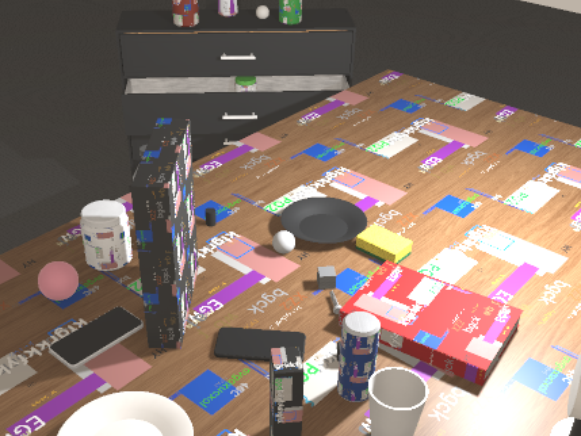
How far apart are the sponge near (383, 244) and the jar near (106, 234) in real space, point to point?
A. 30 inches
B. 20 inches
B
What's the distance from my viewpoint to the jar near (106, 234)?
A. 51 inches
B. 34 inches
A
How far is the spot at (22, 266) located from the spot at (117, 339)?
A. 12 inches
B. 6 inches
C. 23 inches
A
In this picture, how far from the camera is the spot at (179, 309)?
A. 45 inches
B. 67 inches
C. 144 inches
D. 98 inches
A
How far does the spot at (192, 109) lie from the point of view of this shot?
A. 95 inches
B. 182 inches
A
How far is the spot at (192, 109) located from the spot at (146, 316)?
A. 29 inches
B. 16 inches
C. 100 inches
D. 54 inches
D
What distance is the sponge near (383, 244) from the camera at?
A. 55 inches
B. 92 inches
A
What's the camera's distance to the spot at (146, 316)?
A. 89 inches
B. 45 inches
B
